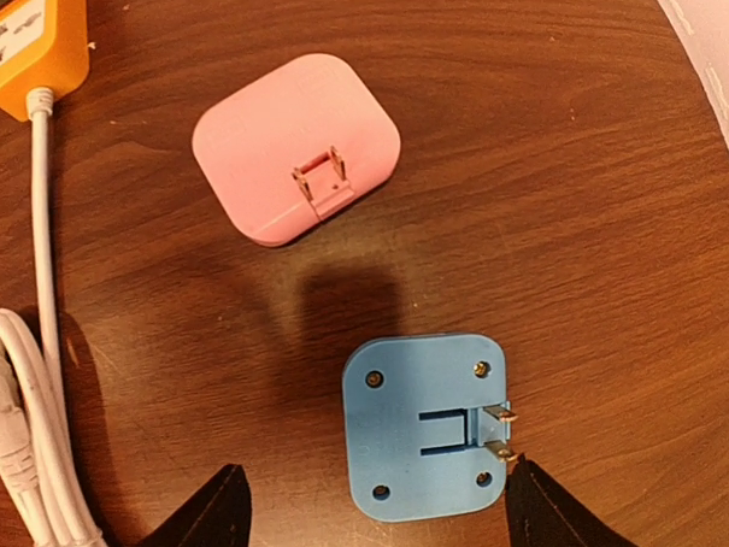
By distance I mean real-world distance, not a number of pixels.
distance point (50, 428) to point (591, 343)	217 millimeters
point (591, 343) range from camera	148 millimeters
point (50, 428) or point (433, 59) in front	Point (50, 428)
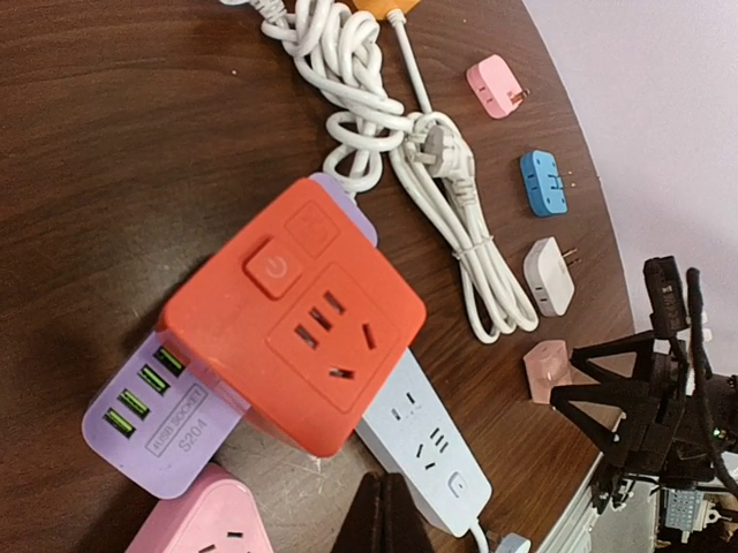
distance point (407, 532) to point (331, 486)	148 millimeters
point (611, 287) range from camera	474 millimeters
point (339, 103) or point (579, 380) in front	Point (339, 103)
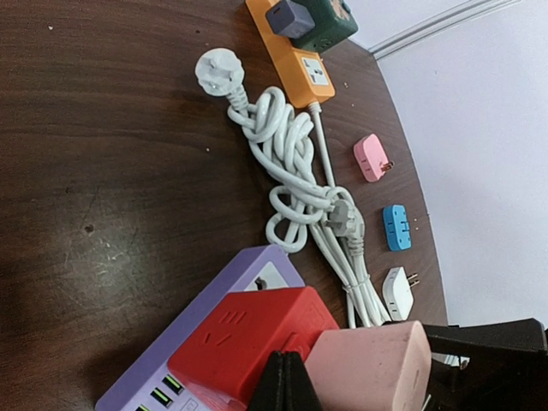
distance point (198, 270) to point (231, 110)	128 millimeters
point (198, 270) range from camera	182 millimeters
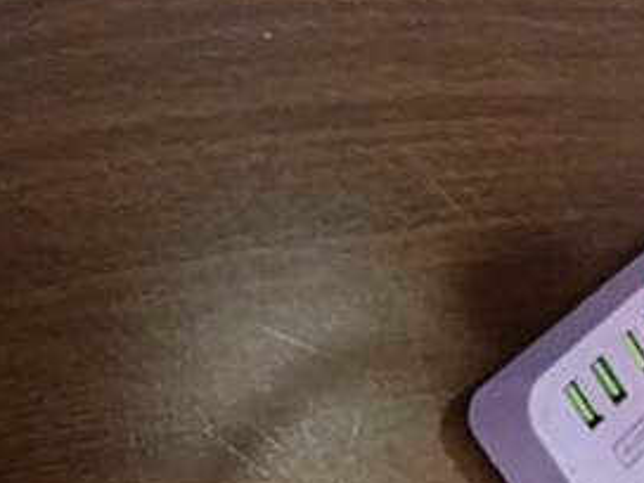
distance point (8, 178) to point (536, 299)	148 millimeters
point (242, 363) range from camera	198 millimeters
